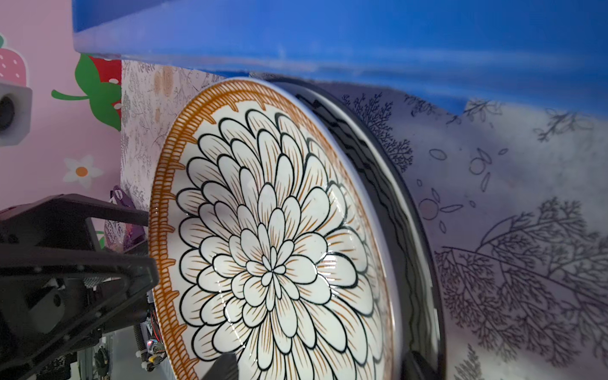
Given point (168, 97) and the wavy-rimmed plate located at (411, 241), return the one closer to the camera.
wavy-rimmed plate located at (411, 241)
What's the distance between point (140, 289) and the wavy-rimmed plate located at (411, 241)? Answer in centimeters. Number only.
15.0
I'm checking: point (483, 314) further than 17 centimetres from the camera?
No.
Checking: how far is point (280, 281) from my camera right now? Answer in centimeters. Number only.
17.7
At what distance from the camera does point (140, 289) appear? Answer in centimeters. Number only.
16.4
please estimate depth for point (256, 369)
Answer in centimeters. Number only.
18.8
How far into the scene is point (236, 92), counting from the camera? Answer in centimeters. Number only.
15.4
